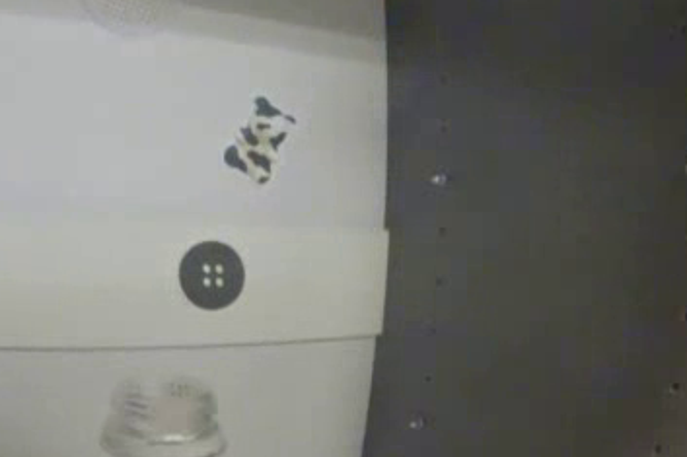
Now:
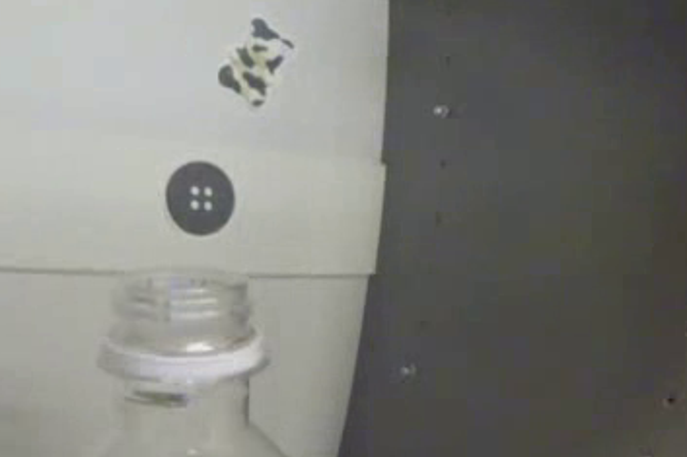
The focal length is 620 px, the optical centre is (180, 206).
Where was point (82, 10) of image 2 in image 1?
[90, 98]
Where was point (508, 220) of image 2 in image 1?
[505, 284]
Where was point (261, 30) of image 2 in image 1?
[264, 107]
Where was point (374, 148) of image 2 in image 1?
[378, 213]
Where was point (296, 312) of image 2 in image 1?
[308, 373]
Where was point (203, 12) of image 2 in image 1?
[206, 93]
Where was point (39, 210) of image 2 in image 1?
[61, 293]
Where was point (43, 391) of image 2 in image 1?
out of view
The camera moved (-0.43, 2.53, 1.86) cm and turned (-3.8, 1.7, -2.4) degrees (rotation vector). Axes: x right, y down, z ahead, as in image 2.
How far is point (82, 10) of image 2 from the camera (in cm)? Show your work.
In image 1: (90, 98)
Lens distortion: too large to triangulate
Depth by eye ~ 31.1 cm
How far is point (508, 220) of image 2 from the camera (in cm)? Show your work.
In image 1: (505, 284)
Lens distortion: too large to triangulate
Depth by eye ~ 27.8 cm
